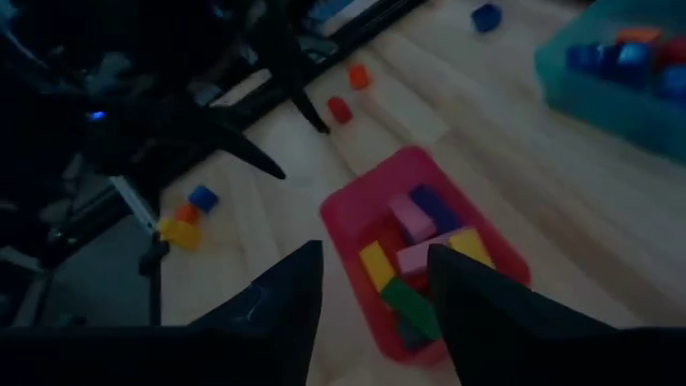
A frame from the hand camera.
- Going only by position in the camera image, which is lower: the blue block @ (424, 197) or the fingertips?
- the fingertips
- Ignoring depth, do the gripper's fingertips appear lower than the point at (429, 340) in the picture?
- no
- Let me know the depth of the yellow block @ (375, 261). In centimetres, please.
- 36 centimeters
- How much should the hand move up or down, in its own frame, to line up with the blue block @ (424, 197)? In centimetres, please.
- 8 centimeters down
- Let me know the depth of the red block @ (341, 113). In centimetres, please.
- 53 centimeters
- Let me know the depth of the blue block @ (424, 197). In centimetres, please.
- 38 centimeters
